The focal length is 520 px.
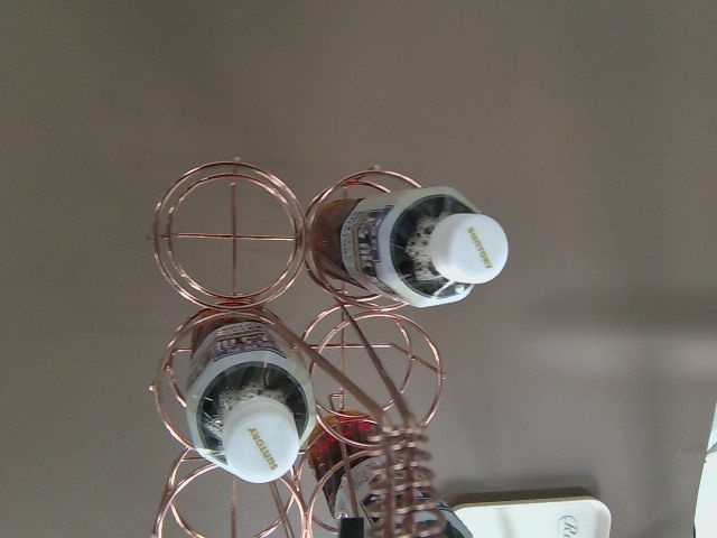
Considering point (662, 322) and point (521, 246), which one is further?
point (662, 322)

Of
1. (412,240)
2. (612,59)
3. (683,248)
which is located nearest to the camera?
(412,240)

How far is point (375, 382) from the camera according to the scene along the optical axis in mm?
569

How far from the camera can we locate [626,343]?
2.083 ft

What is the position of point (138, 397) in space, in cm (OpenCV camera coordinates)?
(-21.6, 12.3, 51.0)

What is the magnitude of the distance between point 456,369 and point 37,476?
43.8 cm

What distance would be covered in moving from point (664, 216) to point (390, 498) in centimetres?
53.0

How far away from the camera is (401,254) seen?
25.9cm

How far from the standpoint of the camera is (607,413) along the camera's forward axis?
64.6 cm

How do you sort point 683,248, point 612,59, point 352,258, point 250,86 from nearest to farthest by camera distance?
point 352,258
point 250,86
point 612,59
point 683,248

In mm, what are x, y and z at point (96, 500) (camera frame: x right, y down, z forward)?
(-261, 228, 517)

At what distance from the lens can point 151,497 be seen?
53.0 centimetres

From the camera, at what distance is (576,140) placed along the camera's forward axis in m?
0.572

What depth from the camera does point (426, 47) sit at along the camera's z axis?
51.7cm

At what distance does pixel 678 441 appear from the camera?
2.247ft

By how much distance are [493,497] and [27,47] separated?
66.7cm

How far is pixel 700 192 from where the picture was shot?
62.1cm

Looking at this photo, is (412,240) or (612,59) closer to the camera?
(412,240)

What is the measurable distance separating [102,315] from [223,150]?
19.2 centimetres

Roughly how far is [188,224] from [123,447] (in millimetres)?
231

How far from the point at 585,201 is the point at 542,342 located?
16.8cm

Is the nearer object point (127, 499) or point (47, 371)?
point (47, 371)

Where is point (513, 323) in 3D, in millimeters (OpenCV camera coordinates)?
(176, 58, 593)
